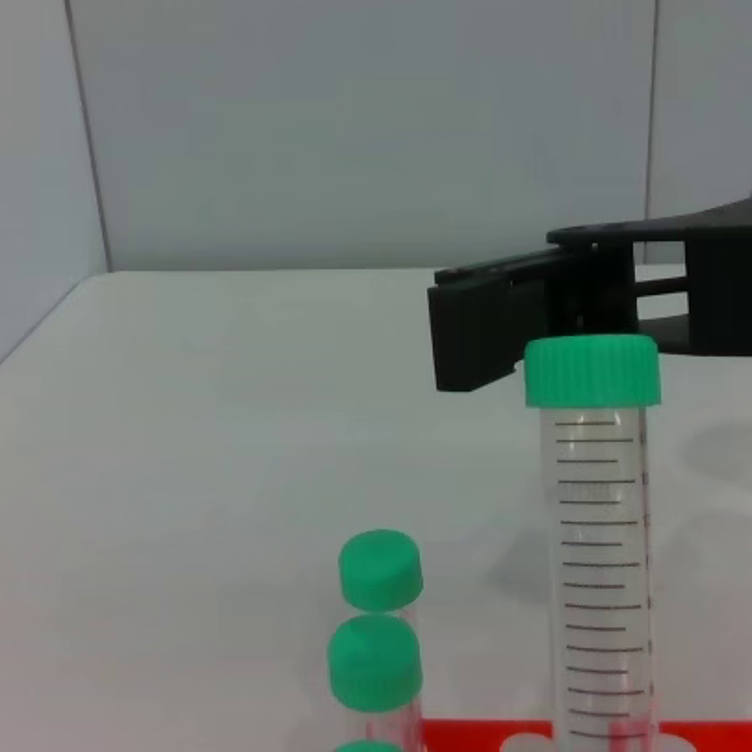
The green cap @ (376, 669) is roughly 0.8 in across.
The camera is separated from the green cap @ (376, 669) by 9.9 in.
